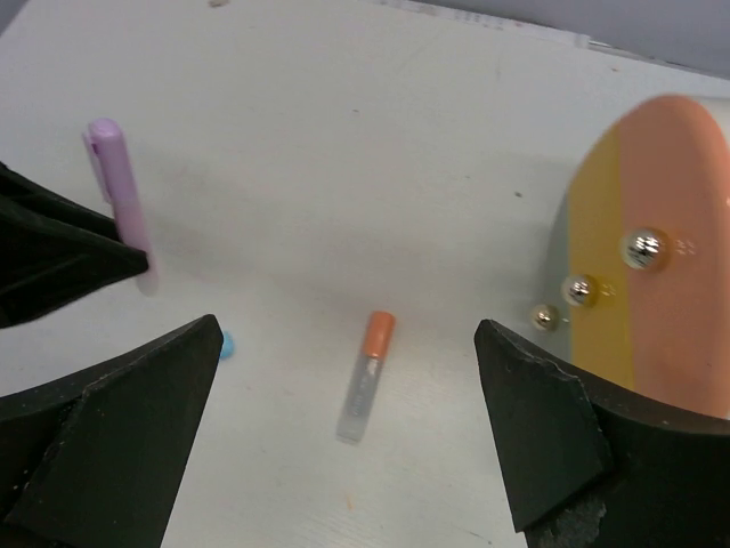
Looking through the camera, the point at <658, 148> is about 23.1 cm away.
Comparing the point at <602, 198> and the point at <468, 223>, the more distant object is the point at <468, 223>.
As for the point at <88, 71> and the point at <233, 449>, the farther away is the point at <88, 71>.
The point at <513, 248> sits 45.0 cm from the camera.
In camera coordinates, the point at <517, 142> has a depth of 49.0 cm.
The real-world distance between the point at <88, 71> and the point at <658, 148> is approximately 64.1 cm.
